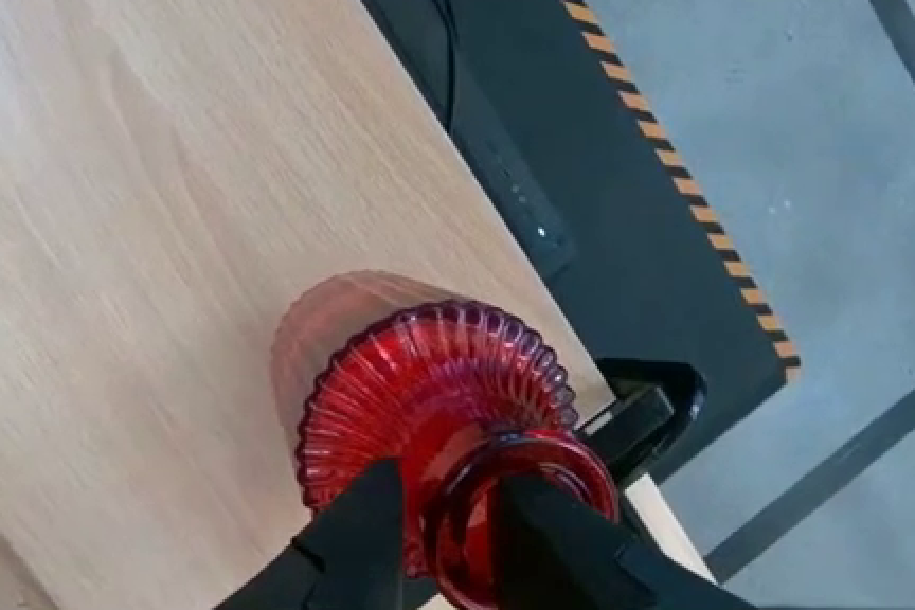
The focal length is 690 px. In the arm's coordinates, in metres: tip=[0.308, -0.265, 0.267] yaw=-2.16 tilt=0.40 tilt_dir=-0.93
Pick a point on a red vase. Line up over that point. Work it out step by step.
Red vase: at (418, 375)
Spot straight below the gripper: (448, 483)
Offset right in the image ~ -0.003 m
Offset up in the image ~ 0.017 m
Image right, in the arm's axes = (cos(yaw), sin(yaw)) = (cos(-2.16), sin(-2.16)) = (-0.556, -0.831)
Image up, in the arm's axes = (-sin(yaw), cos(yaw)) = (0.831, -0.556)
Move = offset right * image right + offset up * image up = -0.003 * (-0.556, -0.831) + 0.017 * (0.831, -0.556) = (0.016, -0.007) m
Goal = tip + move = (0.308, -0.265) + (0.016, -0.007) = (0.324, -0.272) m
Distance to move = sqrt(0.016**2 + (-0.007)**2) = 0.017 m
Lined up to begin with (within 0.02 m)? 0.017 < 0.02, so yes
